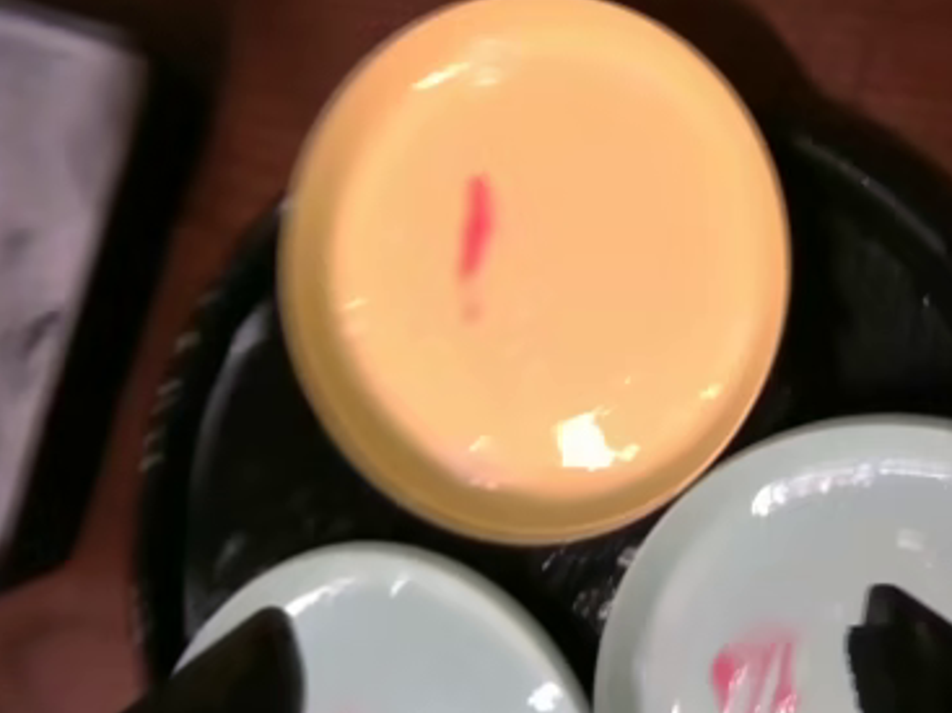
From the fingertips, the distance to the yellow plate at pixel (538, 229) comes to 0.219 meters.
